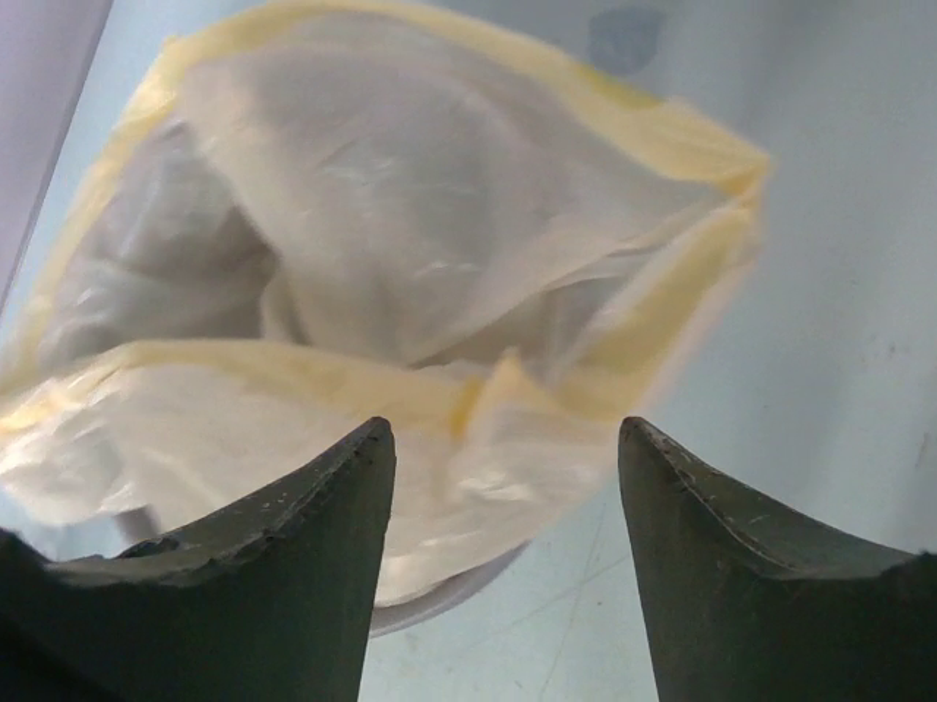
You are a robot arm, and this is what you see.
How far left/right must the TCP travel to sit in line with the bag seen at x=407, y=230? In cm, please. Answer in JSON. Count right as positive.
=> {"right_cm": -3.8}
Forward distance along the tool axis, fingertips to the bag? In cm, please. Answer in JSON.
=> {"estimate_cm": 11.9}
